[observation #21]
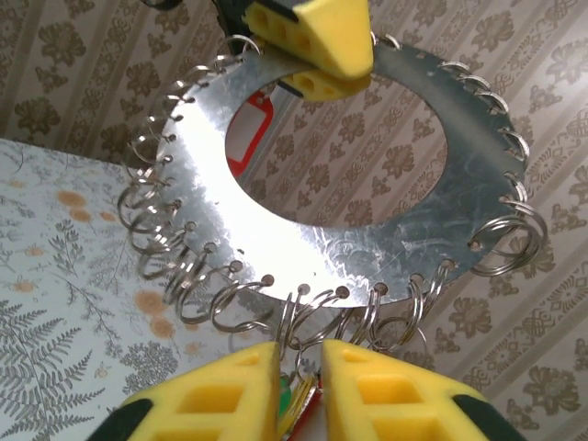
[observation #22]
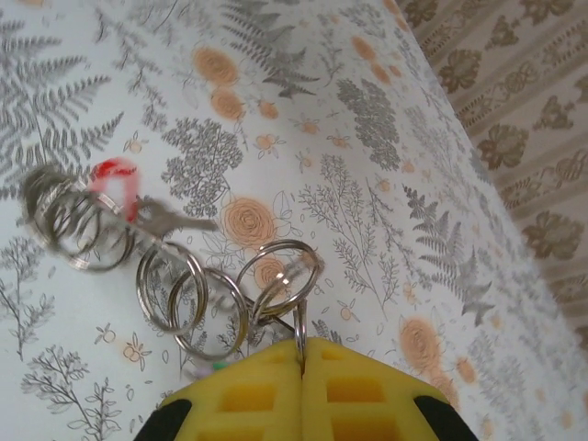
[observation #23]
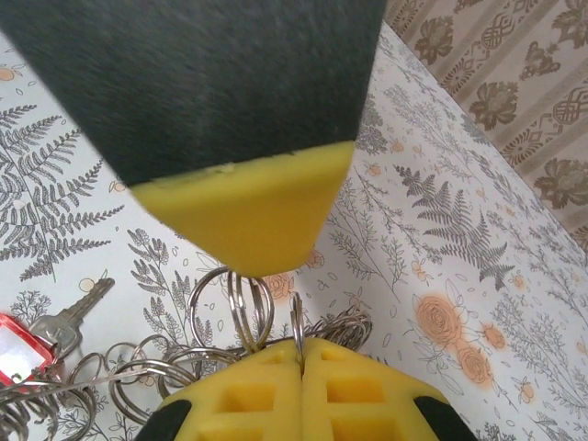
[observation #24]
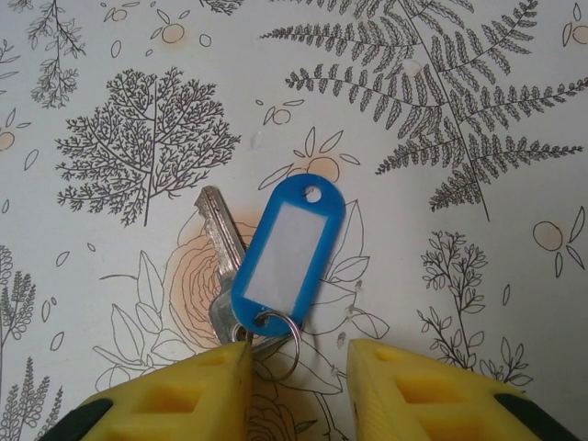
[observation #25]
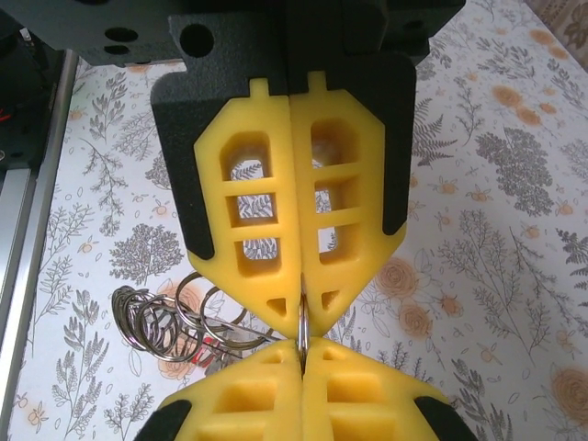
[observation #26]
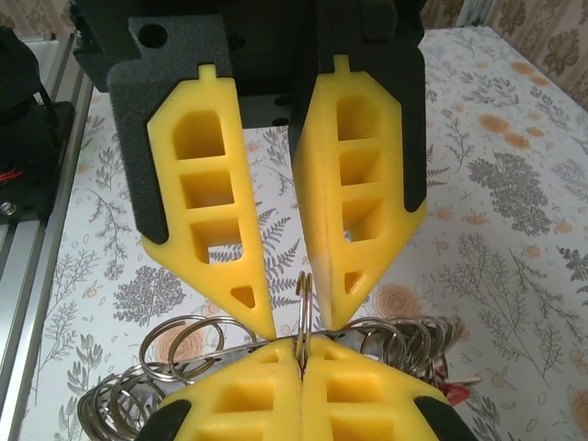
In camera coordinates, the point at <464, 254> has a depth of 14.3 in.
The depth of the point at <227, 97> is 3.2 in.
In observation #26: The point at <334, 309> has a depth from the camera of 3.7 in.
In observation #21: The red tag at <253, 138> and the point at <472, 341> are 22.6 in apart.
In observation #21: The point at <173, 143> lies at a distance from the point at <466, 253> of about 4.5 in.
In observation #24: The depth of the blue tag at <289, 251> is 4.1 in.
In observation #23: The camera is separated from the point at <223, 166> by 2.1 in.
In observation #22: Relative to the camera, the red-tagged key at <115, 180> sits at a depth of 8.7 in.
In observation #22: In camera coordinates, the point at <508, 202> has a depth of 20.4 in.
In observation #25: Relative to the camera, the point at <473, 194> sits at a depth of 15.3 in.
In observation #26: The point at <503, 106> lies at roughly 20.7 in from the camera.
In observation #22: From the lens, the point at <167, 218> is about 8.9 in away.
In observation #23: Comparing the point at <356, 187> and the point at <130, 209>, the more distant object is the point at <356, 187>.
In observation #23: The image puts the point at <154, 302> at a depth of 8.6 in.
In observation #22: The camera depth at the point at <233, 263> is 9.4 in.
